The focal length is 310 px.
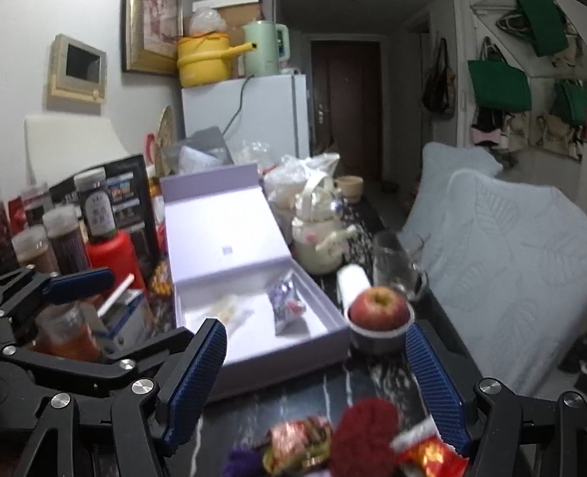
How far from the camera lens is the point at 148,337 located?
463 mm

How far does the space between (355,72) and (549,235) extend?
3.767m

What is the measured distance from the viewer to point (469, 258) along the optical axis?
1.806 feet

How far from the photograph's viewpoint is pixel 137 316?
44.3 cm

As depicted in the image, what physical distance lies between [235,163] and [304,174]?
0.333 metres

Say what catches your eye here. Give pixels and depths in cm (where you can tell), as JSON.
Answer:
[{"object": "red-gold pouch", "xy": [298, 442], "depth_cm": 24.5}, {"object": "silver-blue packet", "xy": [285, 301], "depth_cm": 47.0}, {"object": "red-white packet", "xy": [429, 455], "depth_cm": 19.7}, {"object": "clear packet", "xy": [233, 311]}, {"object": "open lilac box", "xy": [268, 344]}, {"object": "red pompom", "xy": [363, 442], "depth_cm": 23.9}]

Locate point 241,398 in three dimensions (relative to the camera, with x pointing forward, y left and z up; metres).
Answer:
(0.352, 0.068, -0.201)

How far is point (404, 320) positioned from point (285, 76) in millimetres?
1042

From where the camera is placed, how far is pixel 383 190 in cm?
363.8

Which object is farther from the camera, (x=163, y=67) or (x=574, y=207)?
(x=163, y=67)

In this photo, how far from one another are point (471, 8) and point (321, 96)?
95.80 inches

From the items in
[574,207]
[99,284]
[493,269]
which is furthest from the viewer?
[493,269]

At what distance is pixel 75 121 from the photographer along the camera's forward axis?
0.585 m

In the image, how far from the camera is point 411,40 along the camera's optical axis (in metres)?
2.702

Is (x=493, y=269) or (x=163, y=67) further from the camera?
(x=163, y=67)

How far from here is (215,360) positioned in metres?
0.105

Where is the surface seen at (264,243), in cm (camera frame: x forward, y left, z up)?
(58.5, 5.4, -0.9)

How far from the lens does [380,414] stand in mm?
265
